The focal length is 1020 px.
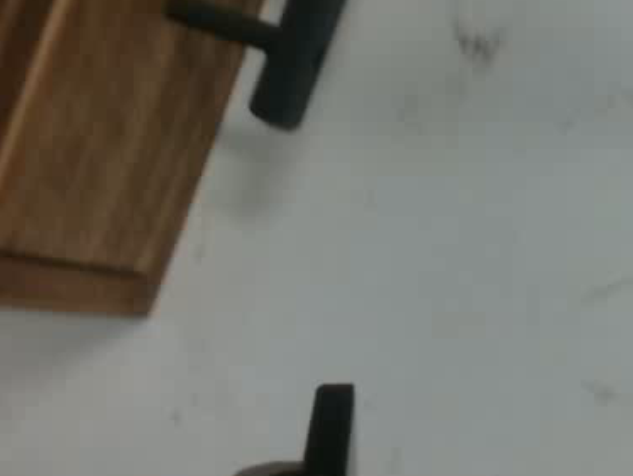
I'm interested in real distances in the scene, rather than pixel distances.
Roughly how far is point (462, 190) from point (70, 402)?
0.18 metres

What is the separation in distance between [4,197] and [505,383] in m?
0.18

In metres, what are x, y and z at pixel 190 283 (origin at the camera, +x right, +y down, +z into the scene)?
(-0.050, 0.018, 0.413)

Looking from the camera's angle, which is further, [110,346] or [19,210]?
[110,346]

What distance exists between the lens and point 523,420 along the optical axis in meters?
0.37

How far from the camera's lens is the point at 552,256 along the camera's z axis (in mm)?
370

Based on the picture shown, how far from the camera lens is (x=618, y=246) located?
0.36 meters

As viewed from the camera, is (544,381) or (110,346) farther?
(110,346)

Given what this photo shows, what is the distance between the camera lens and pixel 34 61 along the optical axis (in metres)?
0.30

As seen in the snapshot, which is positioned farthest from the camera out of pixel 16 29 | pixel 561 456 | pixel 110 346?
pixel 110 346

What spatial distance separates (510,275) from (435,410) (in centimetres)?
5.7

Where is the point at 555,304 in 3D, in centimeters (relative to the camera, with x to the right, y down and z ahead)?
(8.7, 2.4, 36.7)

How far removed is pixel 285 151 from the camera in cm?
40.8

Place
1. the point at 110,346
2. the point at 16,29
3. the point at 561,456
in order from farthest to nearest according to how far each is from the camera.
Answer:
the point at 110,346 → the point at 561,456 → the point at 16,29

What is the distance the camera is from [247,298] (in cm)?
40.5

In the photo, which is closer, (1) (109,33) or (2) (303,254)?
(1) (109,33)

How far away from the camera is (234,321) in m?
0.41

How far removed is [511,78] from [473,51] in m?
0.02

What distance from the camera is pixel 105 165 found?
0.35m

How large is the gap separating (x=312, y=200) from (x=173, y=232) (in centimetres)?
5.6

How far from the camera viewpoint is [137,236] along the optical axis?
0.39 metres

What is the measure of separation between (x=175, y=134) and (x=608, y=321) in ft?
0.57

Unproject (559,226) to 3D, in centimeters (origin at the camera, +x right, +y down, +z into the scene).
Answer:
(8.9, -0.4, 37.1)
